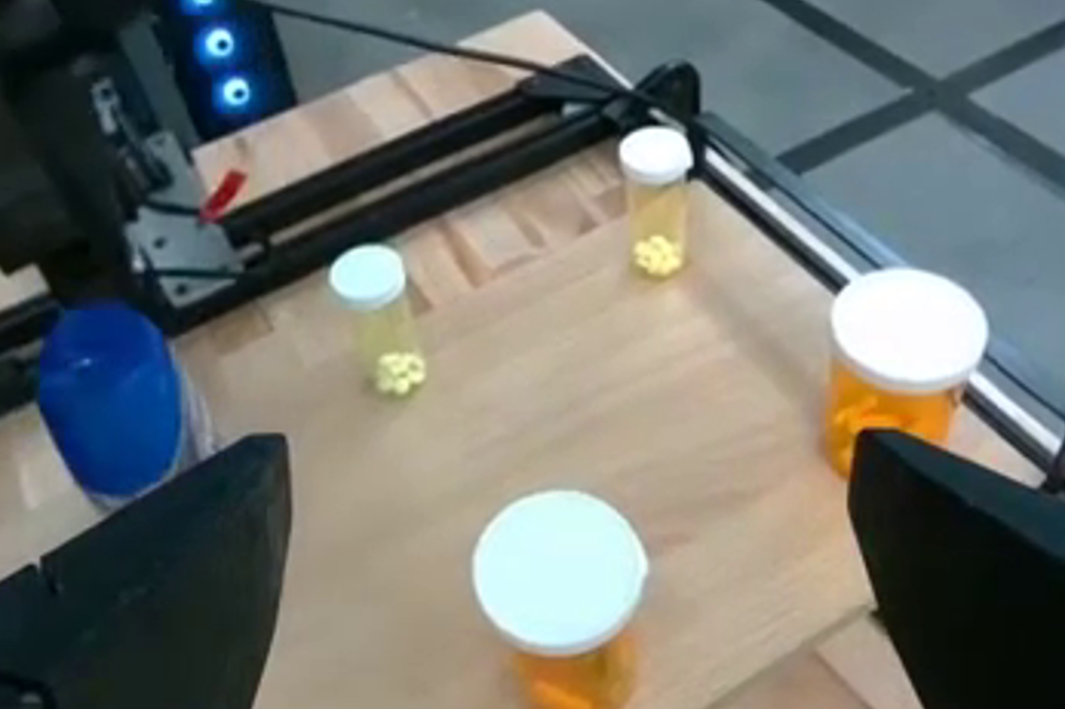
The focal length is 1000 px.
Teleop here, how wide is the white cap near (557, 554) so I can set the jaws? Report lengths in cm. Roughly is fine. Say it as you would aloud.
Four centimetres.
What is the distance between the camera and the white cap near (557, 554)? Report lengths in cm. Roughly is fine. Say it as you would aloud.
Twenty-six centimetres.
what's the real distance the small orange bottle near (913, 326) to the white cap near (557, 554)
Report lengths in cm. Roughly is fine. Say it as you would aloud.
Thirteen centimetres.
